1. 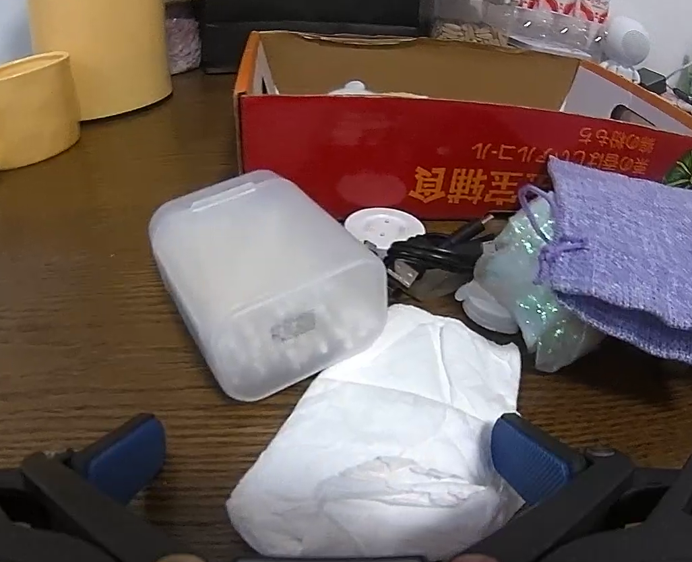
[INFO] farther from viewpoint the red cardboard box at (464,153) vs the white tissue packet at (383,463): the red cardboard box
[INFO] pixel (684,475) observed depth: 0.075 m
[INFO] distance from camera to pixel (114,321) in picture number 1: 0.198 m
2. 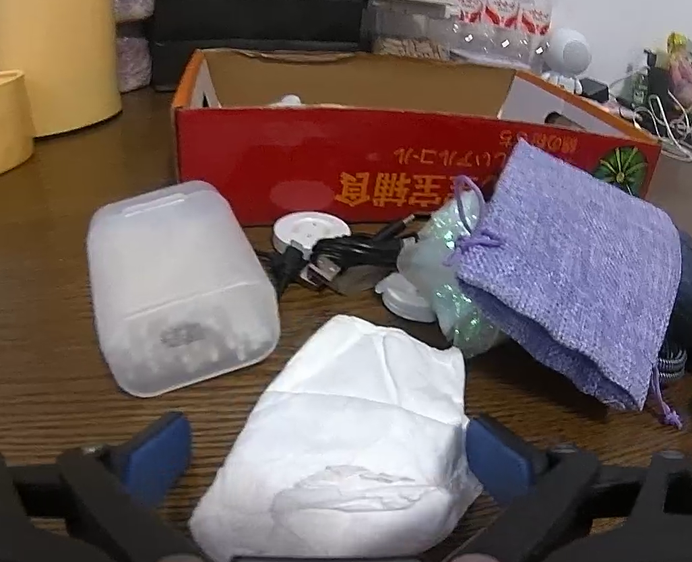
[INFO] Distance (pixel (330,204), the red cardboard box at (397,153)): 0.048 m
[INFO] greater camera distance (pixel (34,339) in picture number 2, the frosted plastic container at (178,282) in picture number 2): pixel (34,339) in picture number 2
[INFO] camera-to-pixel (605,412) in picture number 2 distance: 0.185 m
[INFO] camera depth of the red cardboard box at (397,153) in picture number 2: 0.271 m
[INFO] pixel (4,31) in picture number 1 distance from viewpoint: 0.563 m
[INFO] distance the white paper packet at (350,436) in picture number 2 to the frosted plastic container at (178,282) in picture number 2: 0.080 m
